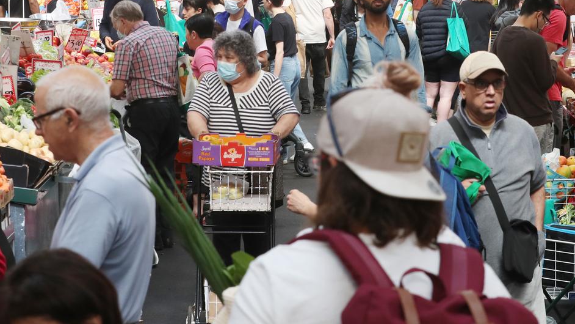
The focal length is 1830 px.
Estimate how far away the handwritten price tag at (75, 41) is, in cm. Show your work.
Endpoints: (81, 28), (71, 52)
Actual size ≈ 25.6 cm
Size in pixels = √((81 - 71)² + (52 - 28)²) = 26 px
Distance from the camera = focal length · actual size / size in pixels = 1830 · 25.6 / 26 = 1801.8 cm
